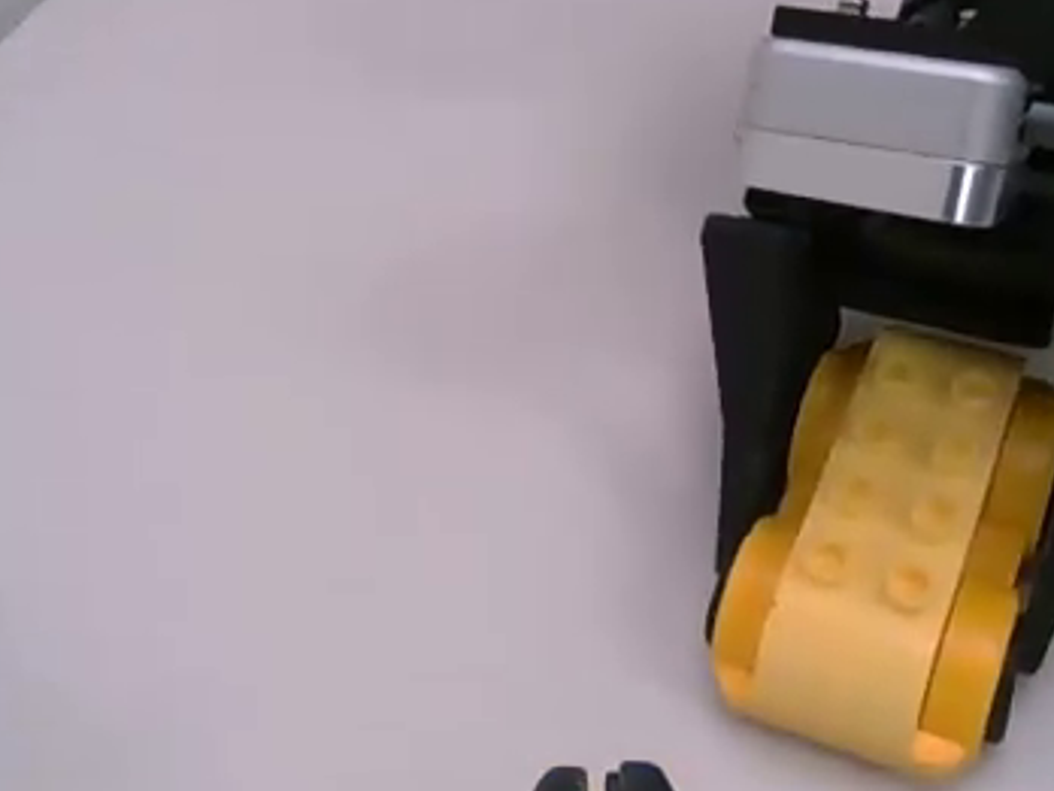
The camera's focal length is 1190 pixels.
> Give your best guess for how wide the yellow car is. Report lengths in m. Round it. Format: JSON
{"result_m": 0.05}
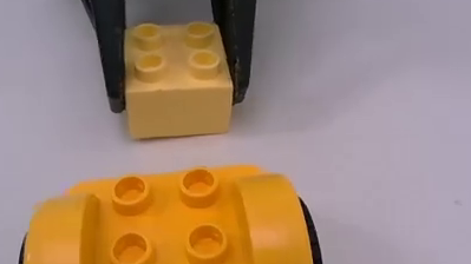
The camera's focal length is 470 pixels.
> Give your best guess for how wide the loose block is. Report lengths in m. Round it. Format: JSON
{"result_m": 0.03}
